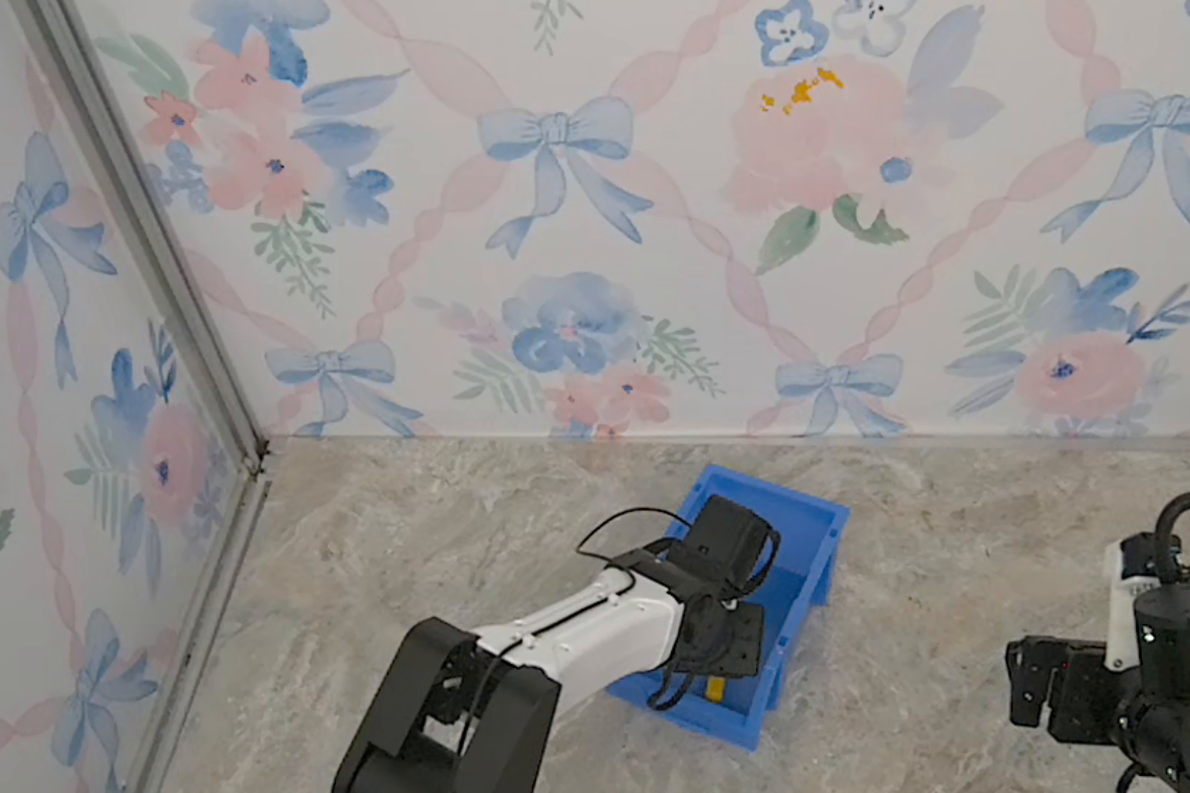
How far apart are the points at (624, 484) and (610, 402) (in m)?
0.101
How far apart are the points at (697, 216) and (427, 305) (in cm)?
30.1
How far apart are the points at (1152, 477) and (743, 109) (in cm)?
61.7
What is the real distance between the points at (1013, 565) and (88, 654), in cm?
90.3
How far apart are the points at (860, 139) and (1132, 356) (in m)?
0.413
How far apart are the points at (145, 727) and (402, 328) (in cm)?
48.2
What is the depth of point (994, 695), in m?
1.020
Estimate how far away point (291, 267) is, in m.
1.079
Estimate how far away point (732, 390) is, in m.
1.212
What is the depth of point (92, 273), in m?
0.960
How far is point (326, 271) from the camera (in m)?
1.087
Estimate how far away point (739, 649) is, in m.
0.926
